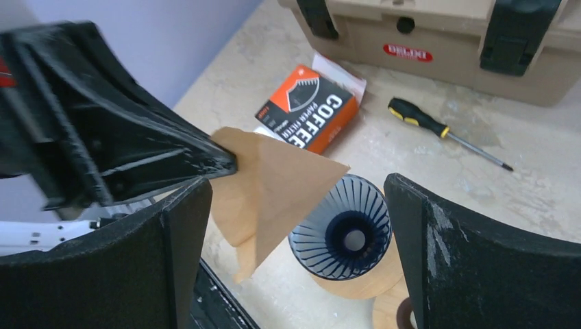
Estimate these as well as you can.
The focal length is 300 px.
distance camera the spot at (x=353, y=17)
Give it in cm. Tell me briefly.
The z-distance from the camera to the spot at (x=353, y=17) is 43.6 cm.
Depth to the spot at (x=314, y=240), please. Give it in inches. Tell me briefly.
The distance from the camera to the spot at (x=314, y=240) is 12.0 in.
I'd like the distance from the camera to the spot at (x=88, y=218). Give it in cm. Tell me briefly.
The range from the camera to the spot at (x=88, y=218) is 43.8 cm.
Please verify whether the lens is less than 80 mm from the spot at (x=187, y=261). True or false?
false
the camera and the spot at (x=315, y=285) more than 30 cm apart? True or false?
true
